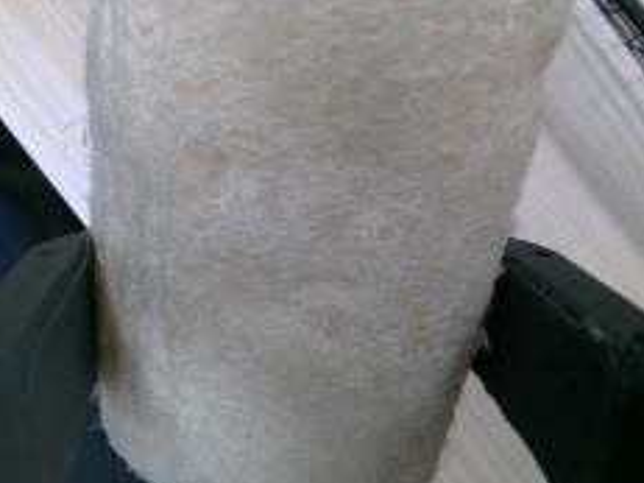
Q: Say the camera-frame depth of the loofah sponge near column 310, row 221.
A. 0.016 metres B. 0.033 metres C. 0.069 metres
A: C. 0.069 metres
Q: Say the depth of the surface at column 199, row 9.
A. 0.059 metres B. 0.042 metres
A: A. 0.059 metres
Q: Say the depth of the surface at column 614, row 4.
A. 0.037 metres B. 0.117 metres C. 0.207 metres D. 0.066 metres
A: C. 0.207 metres
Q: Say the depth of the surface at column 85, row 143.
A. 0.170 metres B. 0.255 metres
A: B. 0.255 metres
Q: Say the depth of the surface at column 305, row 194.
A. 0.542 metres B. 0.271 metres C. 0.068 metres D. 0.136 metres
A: C. 0.068 metres
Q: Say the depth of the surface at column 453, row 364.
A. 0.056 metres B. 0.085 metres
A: B. 0.085 metres
